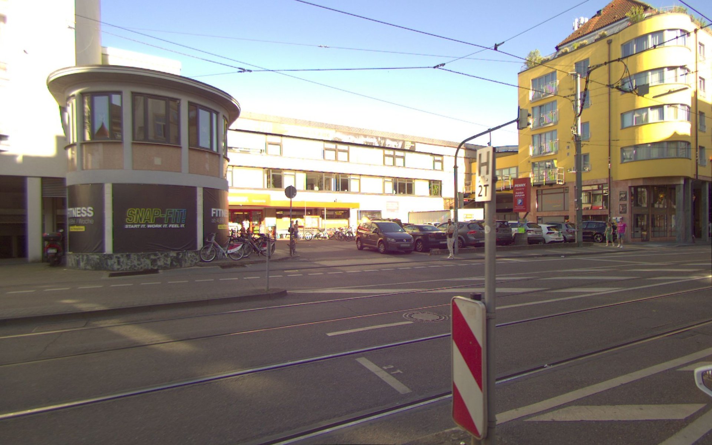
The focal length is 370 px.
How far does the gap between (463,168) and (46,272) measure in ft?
138

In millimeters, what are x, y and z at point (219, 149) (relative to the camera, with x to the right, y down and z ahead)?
(-5818, -3045, 15292)

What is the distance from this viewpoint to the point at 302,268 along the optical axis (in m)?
12.4

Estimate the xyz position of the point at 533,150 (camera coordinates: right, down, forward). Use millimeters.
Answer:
(17639, -7243, 36766)

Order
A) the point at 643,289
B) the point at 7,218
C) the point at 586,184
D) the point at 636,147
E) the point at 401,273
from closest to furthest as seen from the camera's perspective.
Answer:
1. the point at 643,289
2. the point at 401,273
3. the point at 7,218
4. the point at 636,147
5. the point at 586,184

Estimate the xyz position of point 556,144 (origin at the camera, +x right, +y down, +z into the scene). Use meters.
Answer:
(18.94, -7.47, 34.93)

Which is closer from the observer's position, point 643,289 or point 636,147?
point 643,289

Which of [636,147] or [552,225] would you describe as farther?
[636,147]

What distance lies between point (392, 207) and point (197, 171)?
27.9 metres

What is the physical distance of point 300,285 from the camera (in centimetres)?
900

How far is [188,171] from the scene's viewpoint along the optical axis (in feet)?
45.1

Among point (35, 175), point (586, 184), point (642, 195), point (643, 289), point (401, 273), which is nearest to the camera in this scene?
point (643, 289)

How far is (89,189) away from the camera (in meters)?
12.6

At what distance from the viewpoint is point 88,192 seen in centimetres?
1271

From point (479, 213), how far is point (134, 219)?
13.7 m

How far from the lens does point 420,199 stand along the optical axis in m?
42.2

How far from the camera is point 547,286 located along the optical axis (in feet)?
28.0

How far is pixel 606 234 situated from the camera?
85.7 feet

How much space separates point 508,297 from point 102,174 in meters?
13.3

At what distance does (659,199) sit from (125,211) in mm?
41745

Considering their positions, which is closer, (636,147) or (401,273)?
(401,273)

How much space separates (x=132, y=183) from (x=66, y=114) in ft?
13.5

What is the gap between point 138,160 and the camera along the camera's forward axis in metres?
12.8
